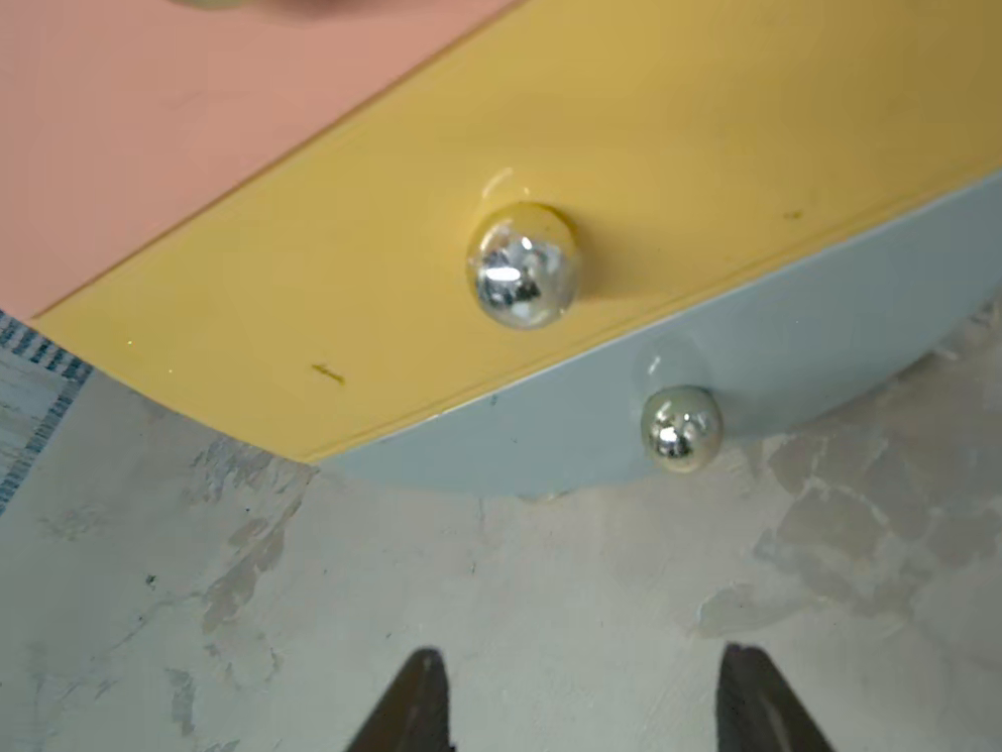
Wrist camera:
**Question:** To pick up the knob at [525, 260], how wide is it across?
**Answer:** ~1.9 cm

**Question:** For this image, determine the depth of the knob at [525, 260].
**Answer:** ~11.2 cm

